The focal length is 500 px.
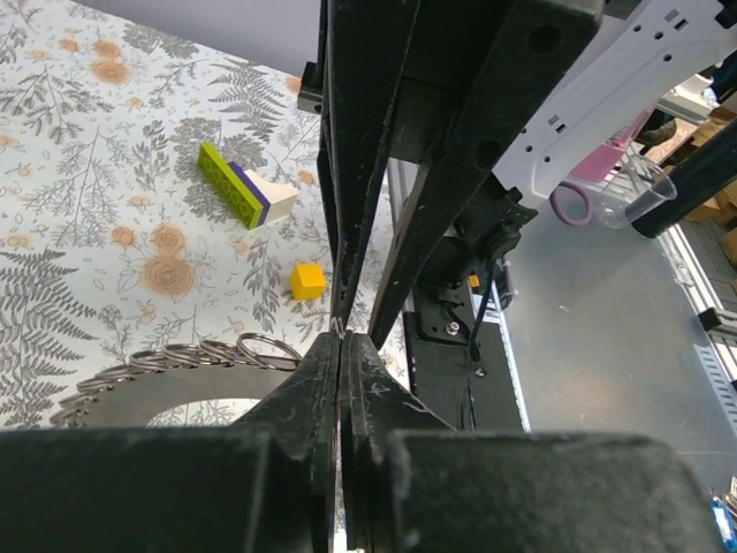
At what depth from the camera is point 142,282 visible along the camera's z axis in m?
0.423

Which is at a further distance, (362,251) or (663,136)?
(663,136)

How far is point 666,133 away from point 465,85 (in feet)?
5.797

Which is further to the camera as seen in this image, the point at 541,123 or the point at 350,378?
the point at 541,123

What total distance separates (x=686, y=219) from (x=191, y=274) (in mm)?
3237

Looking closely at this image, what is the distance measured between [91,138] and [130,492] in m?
0.549

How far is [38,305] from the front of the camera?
37.6 cm

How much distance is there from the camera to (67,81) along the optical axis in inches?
20.32

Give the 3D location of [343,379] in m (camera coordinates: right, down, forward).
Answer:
(-0.005, 0.021, 0.102)

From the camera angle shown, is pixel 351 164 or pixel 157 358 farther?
pixel 157 358

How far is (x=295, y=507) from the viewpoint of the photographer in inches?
1.92

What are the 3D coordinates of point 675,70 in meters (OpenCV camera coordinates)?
(0.232, -0.156, 0.380)

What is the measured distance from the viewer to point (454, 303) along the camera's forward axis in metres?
0.548

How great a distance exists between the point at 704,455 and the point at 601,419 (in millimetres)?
152

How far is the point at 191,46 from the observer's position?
0.633 m

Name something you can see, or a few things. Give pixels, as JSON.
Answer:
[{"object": "keyring", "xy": [192, 357]}]

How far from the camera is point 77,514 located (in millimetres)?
29

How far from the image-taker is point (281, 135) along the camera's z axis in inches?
23.91
